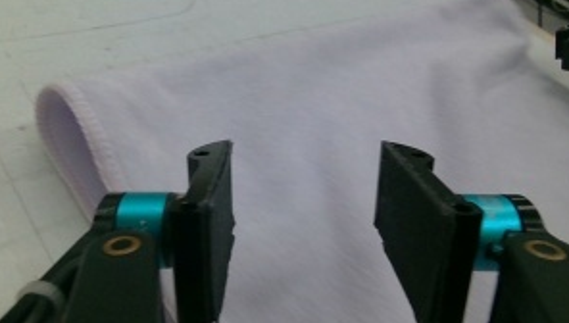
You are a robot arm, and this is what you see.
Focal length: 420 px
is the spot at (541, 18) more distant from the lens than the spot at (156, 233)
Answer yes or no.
yes
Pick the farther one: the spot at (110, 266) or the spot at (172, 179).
the spot at (172, 179)
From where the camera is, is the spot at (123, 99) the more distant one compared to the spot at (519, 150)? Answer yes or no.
no
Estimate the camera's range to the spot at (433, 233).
7.8 cm
